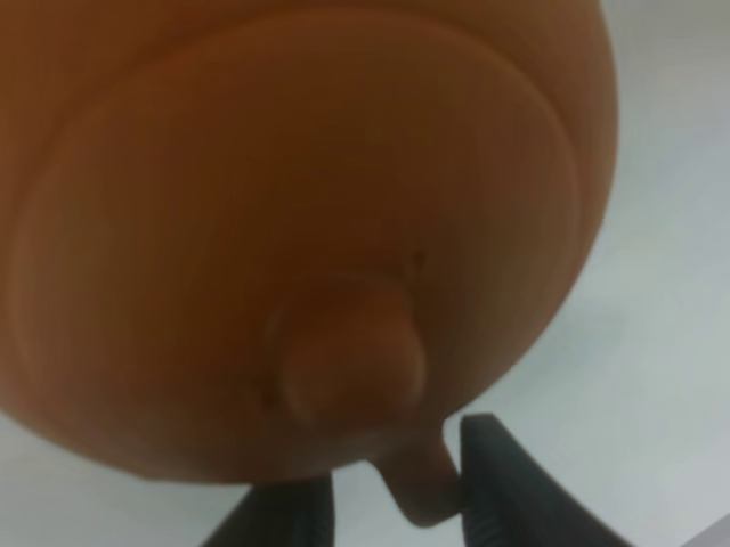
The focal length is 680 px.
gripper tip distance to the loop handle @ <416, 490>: 1.4 centimeters
